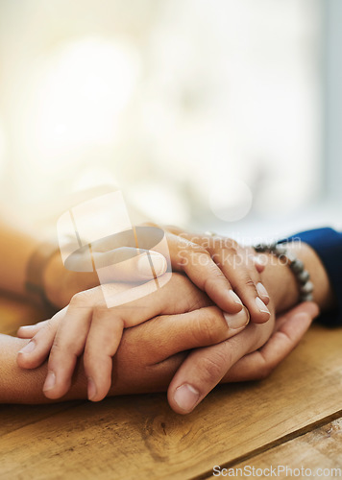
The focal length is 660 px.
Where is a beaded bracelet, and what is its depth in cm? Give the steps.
Location: (293, 266)
Edge pixels: (270, 244), (312, 299)
Span in pixels = √((312 − 270)² + (299 − 244)²) = 69 px
Real span ≈ 5.3 cm
Distance from the camera = focal length × real span / span in pixels = 660 × 5.3 / 69 = 50.7 cm
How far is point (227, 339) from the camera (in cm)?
39.4
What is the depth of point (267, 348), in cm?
42.5
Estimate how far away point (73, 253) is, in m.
0.389
